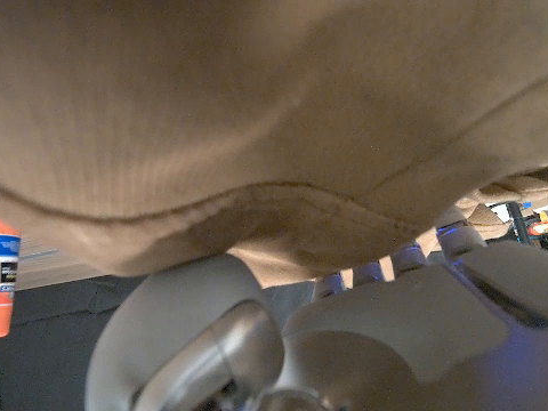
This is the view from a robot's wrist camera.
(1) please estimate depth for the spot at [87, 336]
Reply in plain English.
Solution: Close to 30.7 inches.
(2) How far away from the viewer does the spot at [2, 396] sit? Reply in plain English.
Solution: That's 31.9 inches.
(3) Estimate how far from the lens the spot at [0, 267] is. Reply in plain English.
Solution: Roughly 12.0 inches.
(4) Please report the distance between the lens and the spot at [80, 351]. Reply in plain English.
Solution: The depth is 30.6 inches.
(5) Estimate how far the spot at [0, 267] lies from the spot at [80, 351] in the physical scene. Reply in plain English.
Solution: I get 24.8 inches.
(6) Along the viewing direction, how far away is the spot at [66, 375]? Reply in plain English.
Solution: It's roughly 30.6 inches from the lens.
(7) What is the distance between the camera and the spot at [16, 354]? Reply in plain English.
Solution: Close to 32.2 inches.
